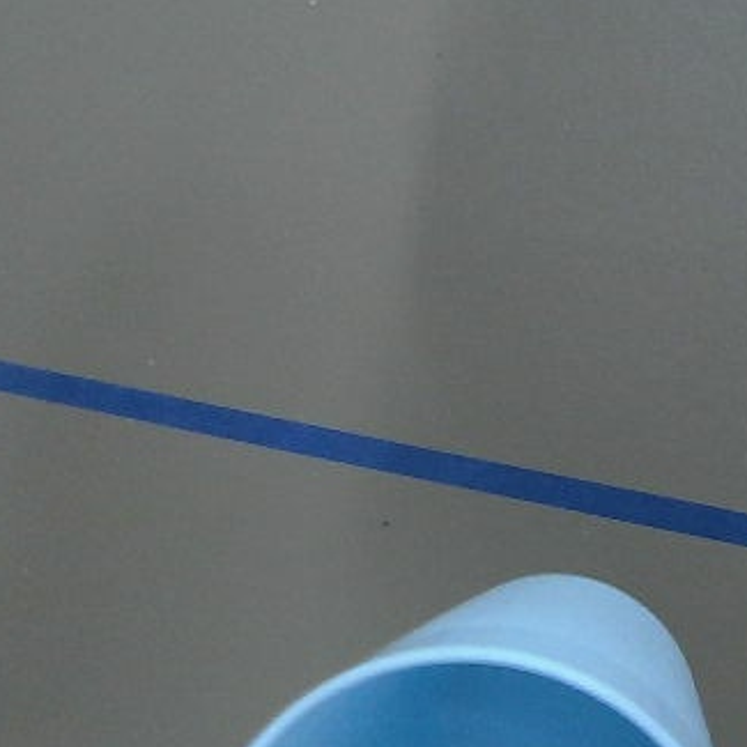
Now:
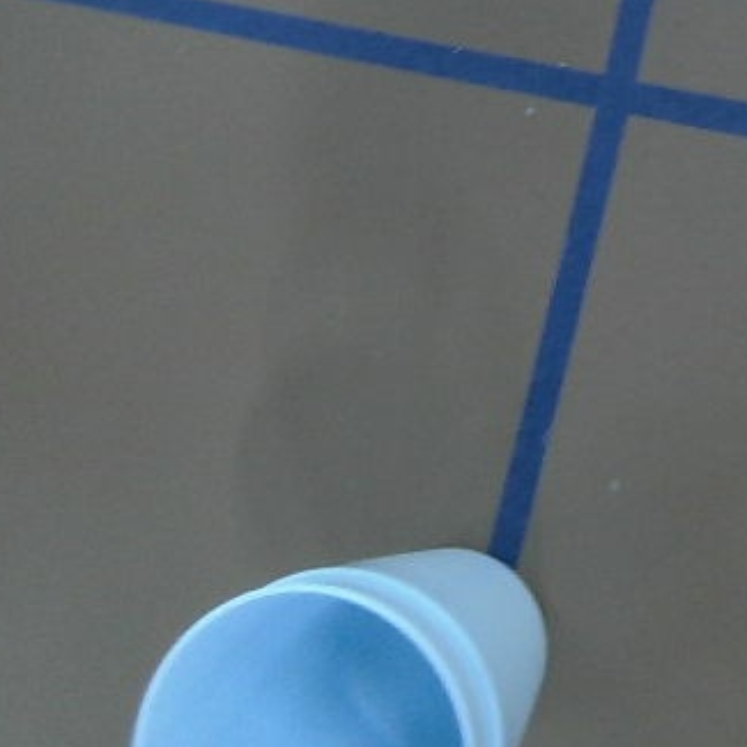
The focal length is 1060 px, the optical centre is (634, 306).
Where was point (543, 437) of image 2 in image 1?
out of view
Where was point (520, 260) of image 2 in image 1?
out of view
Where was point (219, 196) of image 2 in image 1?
out of view
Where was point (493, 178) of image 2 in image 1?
out of view
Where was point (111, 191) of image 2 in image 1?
out of view
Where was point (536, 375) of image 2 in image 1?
out of view
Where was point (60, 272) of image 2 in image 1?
out of view
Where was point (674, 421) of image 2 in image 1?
out of view
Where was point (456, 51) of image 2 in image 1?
out of view
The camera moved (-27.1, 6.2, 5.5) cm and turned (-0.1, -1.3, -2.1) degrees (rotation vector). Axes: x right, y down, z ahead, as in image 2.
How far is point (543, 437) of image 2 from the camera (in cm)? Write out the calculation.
Same point in image 1: out of view, so can't triangulate
Estimated depth ≈ 31.5 cm
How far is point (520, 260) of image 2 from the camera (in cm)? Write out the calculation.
Same point in image 1: out of view, so can't triangulate
Estimated depth ≈ 31.8 cm
